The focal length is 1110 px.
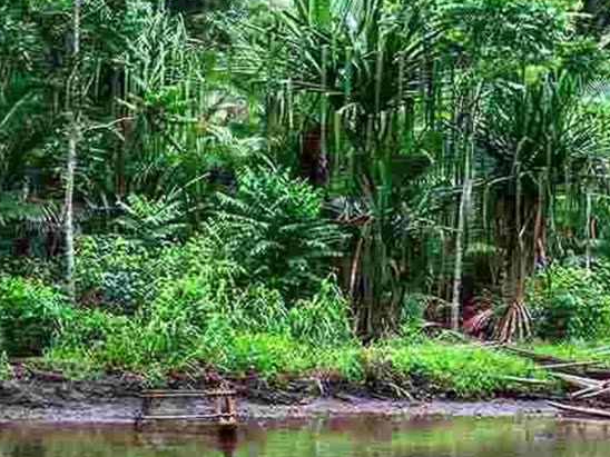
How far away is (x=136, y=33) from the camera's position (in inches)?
586

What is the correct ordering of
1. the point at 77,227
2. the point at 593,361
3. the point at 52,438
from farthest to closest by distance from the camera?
the point at 77,227 → the point at 593,361 → the point at 52,438

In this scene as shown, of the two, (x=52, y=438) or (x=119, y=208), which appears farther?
(x=119, y=208)

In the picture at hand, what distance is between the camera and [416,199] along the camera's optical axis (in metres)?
15.5

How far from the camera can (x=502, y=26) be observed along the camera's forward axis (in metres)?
14.7

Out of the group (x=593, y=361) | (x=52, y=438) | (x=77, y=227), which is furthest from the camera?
(x=77, y=227)

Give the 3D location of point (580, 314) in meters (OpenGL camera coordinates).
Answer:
(3.72, -1.16, -15.26)

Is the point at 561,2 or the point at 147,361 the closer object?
the point at 147,361

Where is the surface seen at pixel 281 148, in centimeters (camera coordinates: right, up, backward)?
(-35, 117, -1624)

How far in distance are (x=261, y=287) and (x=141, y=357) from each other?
84.8 inches

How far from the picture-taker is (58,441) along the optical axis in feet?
34.1

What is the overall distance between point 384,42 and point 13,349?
6246 millimetres

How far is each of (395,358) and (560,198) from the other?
14.0 ft

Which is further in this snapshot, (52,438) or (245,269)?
(245,269)

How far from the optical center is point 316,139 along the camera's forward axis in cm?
1616

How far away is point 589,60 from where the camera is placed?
681 inches

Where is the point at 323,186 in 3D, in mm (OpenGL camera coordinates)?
(256, 600, -15806)

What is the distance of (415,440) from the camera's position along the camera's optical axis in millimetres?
10852

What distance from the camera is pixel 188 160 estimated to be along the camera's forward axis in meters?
16.7

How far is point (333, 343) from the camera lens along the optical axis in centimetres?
1365

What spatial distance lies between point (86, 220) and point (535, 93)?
668 cm

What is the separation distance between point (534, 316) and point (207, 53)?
688 cm

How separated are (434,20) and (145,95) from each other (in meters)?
4.09
